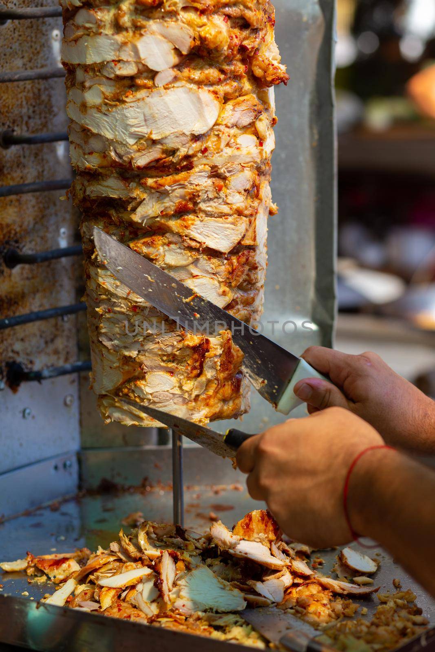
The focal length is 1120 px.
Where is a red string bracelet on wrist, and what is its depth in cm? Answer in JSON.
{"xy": [347, 492], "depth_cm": 88.9}
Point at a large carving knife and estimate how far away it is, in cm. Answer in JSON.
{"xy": [208, 321], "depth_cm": 106.2}
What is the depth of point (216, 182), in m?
1.04
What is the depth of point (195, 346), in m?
1.07
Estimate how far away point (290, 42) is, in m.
1.32
